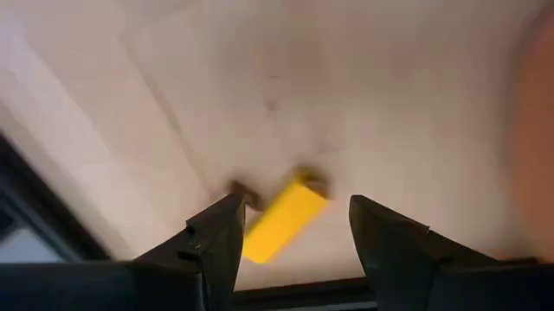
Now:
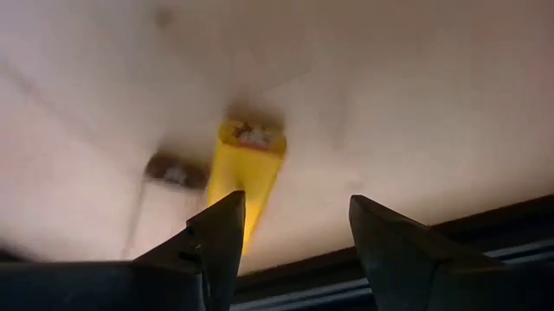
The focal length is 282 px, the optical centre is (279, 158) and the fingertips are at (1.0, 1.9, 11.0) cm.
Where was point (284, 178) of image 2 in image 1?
[317, 218]
